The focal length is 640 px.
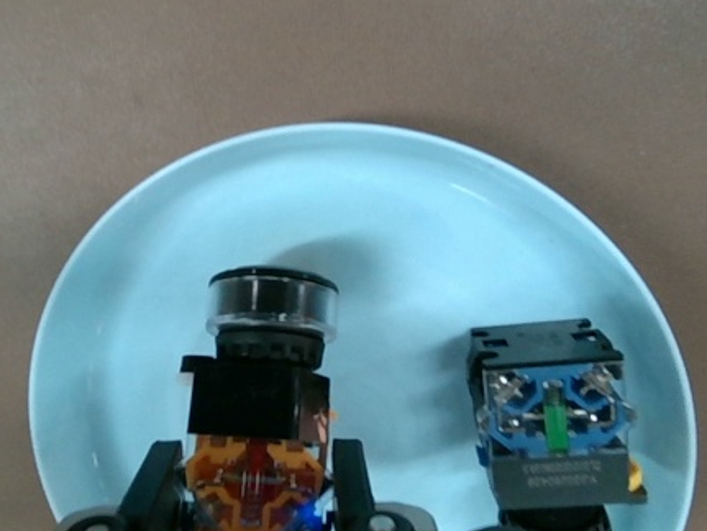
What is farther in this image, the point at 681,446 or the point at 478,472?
the point at 478,472

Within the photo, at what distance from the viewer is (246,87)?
0.172 m

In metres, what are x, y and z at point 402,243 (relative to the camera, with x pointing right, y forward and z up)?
(0.013, 0.177, 0.006)

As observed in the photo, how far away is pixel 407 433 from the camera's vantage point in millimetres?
193

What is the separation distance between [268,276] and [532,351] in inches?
2.71

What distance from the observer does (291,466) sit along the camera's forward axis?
0.148m

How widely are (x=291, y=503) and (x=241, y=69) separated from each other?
0.112 metres

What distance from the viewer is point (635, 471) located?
0.558 feet

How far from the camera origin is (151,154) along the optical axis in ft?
0.589

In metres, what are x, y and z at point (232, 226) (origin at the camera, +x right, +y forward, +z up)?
(-0.035, 0.179, 0.011)

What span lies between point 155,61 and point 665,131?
137 millimetres

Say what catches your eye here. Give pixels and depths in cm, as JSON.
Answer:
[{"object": "orange switch", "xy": [256, 467], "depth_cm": 14.6}, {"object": "blue plate", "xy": [424, 230], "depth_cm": 17.5}]

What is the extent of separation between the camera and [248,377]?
14.9 centimetres

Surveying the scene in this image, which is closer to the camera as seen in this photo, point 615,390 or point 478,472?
point 615,390

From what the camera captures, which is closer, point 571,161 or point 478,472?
point 571,161

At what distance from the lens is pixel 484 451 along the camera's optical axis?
0.171m

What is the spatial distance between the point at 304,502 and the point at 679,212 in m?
0.121

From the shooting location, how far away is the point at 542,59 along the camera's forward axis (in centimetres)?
16.5
